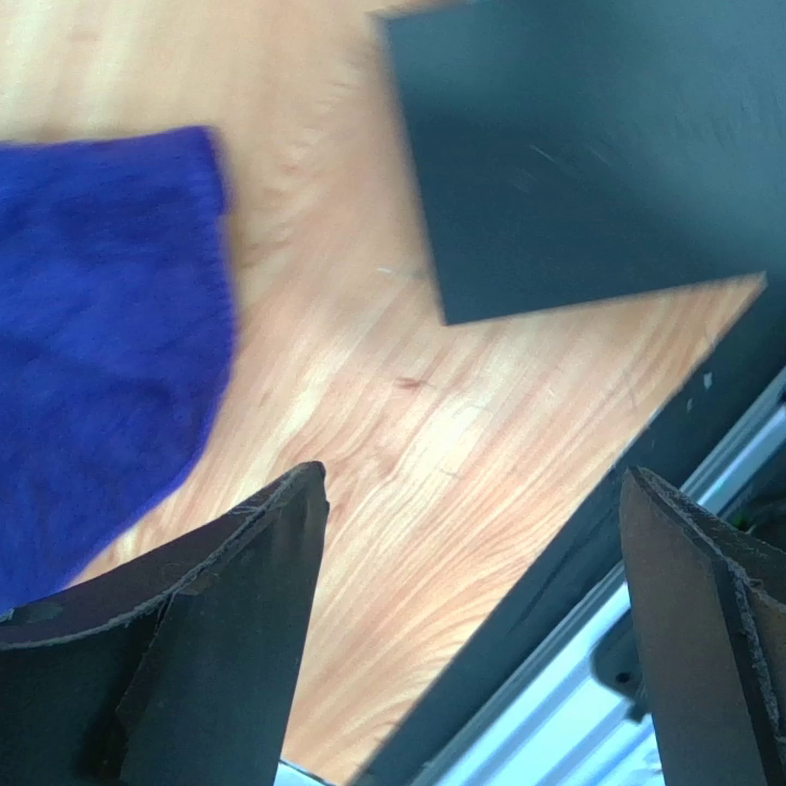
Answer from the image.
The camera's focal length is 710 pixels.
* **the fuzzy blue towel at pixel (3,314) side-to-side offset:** 19 cm left.
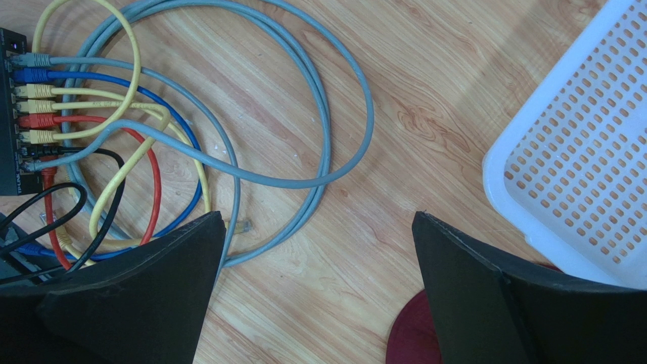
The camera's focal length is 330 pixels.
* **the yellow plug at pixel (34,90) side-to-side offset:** 27 cm left.
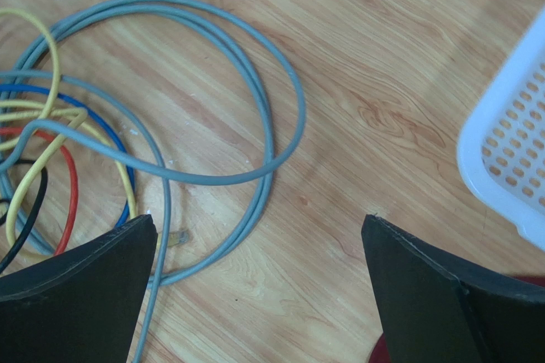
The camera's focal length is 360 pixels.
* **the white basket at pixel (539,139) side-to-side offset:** 24 cm right.
